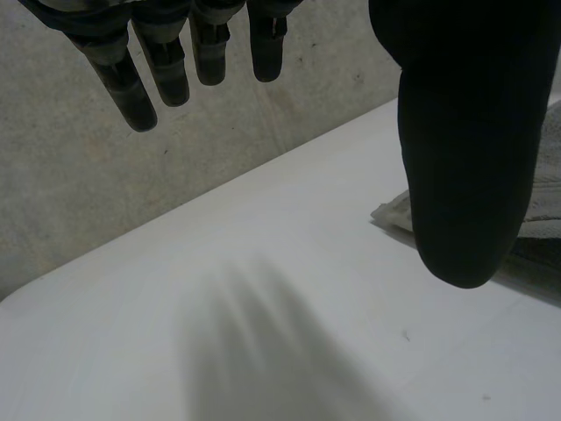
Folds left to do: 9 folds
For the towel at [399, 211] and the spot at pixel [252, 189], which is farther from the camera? the spot at pixel [252, 189]
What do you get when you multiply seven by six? Seven multiplied by six is 42.
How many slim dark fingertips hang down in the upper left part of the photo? There are four slim dark fingertips.
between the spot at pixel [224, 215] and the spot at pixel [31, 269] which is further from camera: the spot at pixel [31, 269]
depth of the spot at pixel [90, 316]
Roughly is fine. 38 centimetres
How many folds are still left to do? There are 9 folds left to do.
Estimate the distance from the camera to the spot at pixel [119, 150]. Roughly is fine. 59 centimetres
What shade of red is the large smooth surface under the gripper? It isn't red; it's white
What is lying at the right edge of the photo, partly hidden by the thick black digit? A grey cloth or towel
